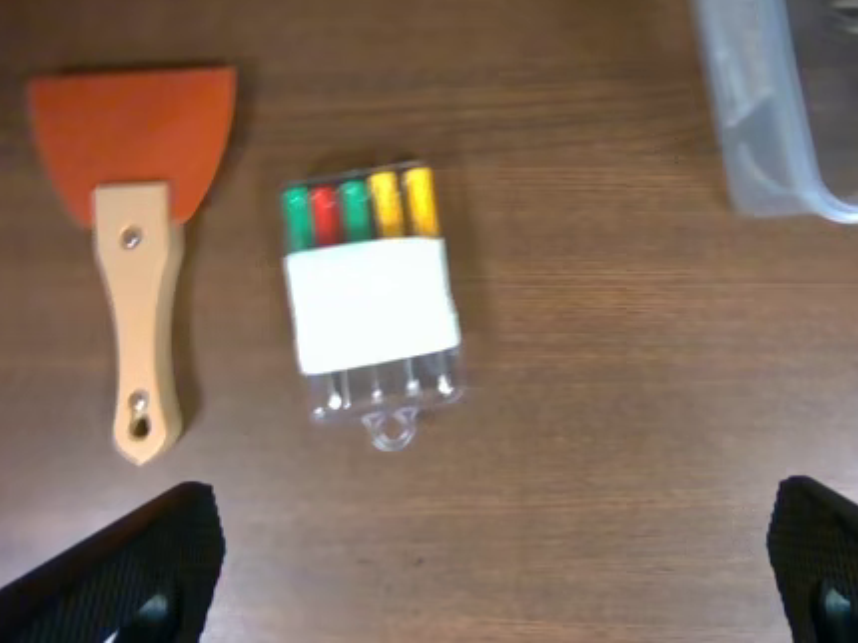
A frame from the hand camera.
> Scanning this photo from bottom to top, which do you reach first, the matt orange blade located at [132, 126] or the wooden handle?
the wooden handle
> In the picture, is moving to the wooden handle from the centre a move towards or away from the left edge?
towards
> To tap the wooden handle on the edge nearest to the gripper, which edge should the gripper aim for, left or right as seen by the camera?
right
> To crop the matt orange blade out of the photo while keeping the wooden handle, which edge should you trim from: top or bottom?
top
